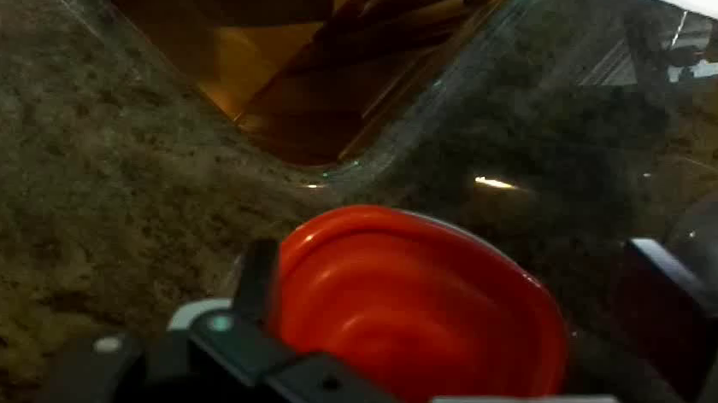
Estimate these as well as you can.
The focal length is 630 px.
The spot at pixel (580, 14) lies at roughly 383 mm from the camera.
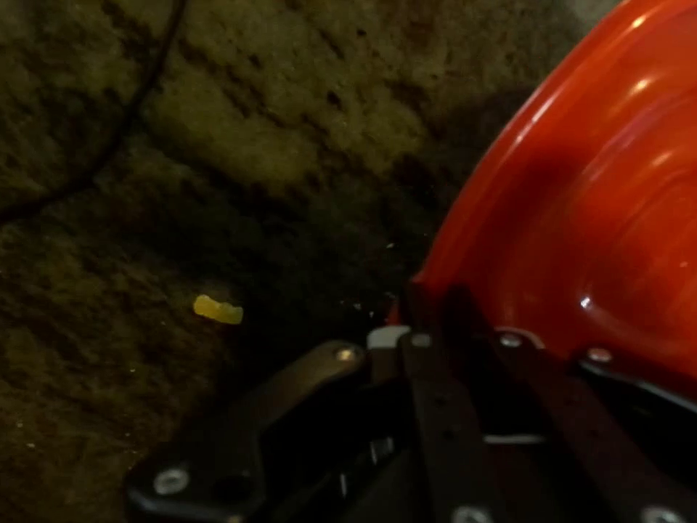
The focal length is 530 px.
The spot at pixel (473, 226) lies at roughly 158 mm from the camera.
